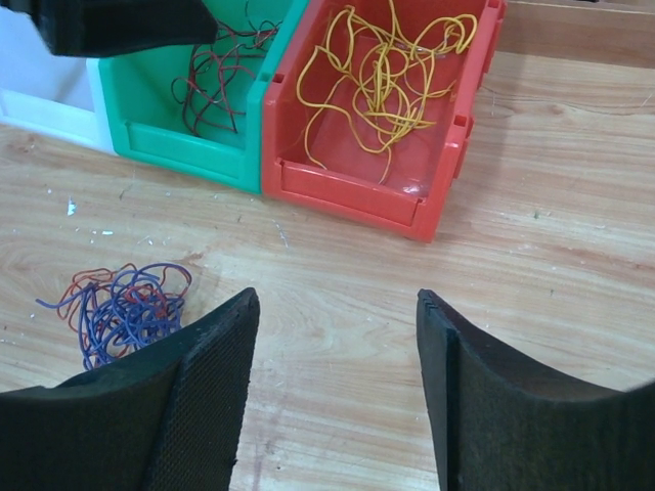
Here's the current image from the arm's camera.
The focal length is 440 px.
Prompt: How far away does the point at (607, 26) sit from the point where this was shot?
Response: approx. 0.295 m

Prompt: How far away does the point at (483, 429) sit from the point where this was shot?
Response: approx. 0.072 m

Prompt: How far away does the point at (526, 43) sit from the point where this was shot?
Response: approx. 0.329 m

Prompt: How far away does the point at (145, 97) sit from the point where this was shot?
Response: approx. 0.333 m

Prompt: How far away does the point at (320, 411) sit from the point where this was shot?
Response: approx. 0.279 m

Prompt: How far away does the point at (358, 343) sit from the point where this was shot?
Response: approx. 0.289 m

